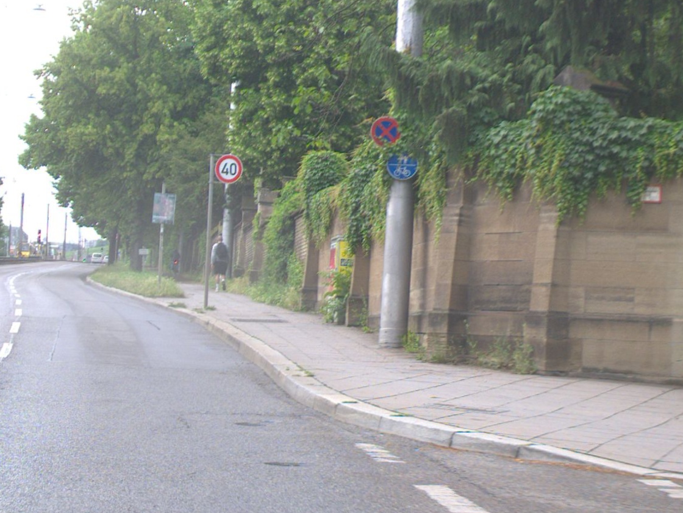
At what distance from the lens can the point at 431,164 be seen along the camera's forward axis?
1101 inches

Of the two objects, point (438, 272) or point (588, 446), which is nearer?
point (588, 446)

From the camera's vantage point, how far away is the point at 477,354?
2531 cm

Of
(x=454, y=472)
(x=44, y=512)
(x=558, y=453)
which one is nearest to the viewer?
(x=44, y=512)

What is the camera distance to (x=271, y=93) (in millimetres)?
65490

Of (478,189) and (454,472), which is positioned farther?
(478,189)

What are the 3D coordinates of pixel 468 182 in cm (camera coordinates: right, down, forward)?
(155, -90, 2572)

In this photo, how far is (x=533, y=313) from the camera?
24.6 m

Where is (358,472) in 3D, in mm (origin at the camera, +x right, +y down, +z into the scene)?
(113, 1435, 14004)

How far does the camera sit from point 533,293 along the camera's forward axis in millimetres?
24533

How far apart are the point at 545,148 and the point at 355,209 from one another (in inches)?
620

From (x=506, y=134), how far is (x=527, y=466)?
10.6 metres

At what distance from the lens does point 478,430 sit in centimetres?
1643

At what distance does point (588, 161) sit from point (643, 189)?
69 centimetres

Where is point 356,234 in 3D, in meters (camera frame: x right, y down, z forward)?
(0.28, -0.43, 40.00)

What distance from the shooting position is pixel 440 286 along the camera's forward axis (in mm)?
28350

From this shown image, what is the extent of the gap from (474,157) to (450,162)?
26.0 inches

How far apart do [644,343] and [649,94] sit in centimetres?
441

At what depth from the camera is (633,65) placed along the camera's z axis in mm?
25317

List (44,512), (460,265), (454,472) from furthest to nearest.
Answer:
(460,265)
(454,472)
(44,512)

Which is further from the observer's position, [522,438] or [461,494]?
[522,438]

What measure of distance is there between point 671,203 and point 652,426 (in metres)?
5.70

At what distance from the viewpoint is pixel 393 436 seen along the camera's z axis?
1681cm
